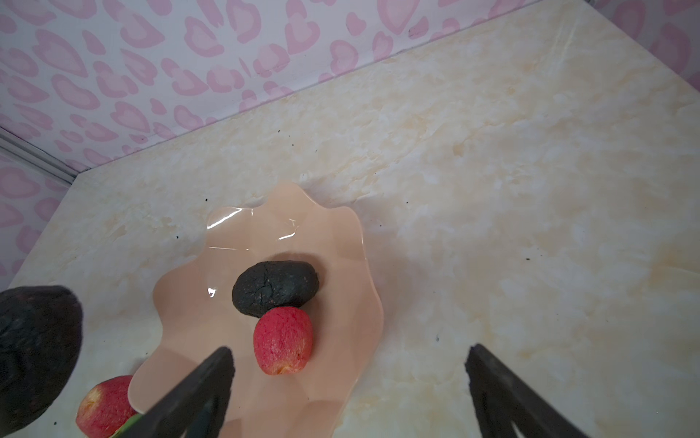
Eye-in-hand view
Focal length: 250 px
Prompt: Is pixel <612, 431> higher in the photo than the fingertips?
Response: no

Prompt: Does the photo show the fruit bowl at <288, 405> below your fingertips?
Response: yes

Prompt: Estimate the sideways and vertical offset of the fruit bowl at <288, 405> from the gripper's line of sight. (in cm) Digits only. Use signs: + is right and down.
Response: -5.1, 14.8

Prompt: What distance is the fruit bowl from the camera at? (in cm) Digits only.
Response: 21.7

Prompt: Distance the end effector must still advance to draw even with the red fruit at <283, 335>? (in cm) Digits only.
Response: 8.7

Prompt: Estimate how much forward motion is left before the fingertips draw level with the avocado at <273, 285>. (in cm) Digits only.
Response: 12.8

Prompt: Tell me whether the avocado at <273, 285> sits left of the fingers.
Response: yes

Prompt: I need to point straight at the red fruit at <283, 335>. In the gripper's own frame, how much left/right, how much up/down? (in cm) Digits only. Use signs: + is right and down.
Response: -5.4, 9.3

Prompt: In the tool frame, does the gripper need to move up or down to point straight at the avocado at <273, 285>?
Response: down

